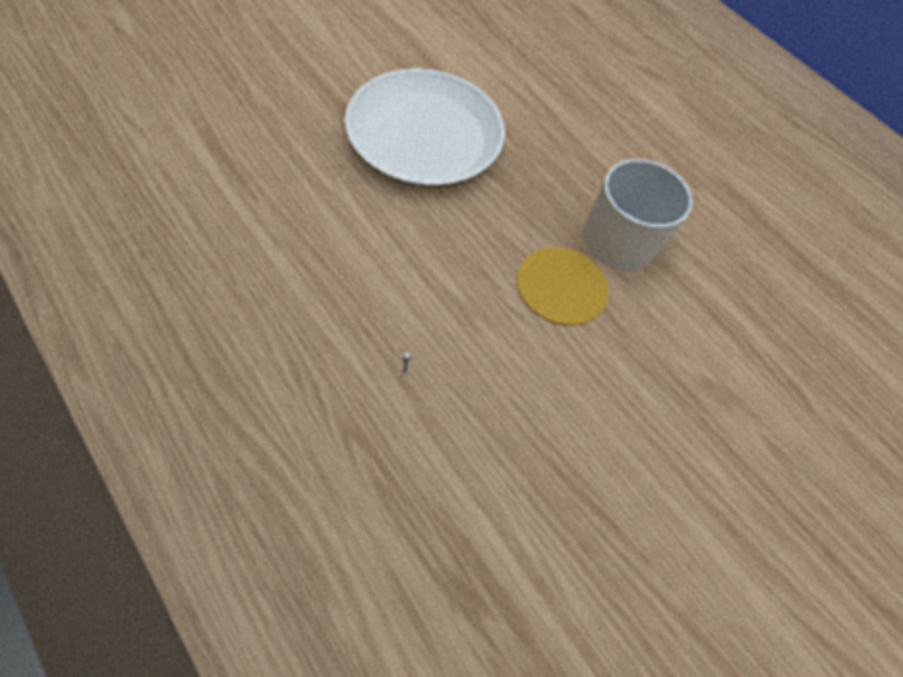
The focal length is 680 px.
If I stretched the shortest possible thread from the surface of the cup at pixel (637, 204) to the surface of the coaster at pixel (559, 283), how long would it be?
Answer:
0.9 cm
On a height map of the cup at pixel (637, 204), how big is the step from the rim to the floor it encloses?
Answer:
8.2 cm
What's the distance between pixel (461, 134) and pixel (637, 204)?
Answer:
23.4 cm
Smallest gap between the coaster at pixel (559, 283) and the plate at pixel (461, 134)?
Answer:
11.7 cm
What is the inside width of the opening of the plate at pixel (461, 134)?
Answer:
19.0 cm
